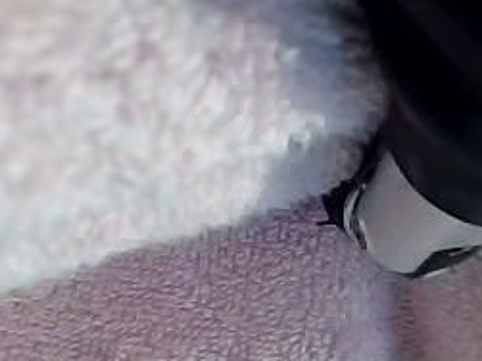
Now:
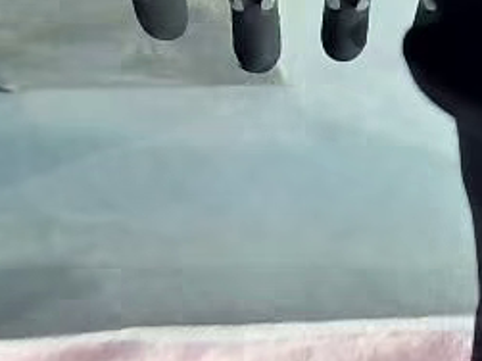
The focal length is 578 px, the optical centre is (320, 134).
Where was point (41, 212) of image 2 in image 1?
out of view
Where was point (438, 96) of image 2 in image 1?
on the gripper
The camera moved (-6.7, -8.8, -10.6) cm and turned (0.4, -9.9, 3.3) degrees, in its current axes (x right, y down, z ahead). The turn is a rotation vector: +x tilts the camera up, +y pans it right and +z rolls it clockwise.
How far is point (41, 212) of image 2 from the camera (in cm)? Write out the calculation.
In image 1: out of view, so can't triangulate
Depth by eye ≈ 28.1 cm
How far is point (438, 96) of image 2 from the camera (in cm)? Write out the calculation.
In image 1: it moves with the camera, so can't triangulate
Depth by eye ≈ 6.8 cm
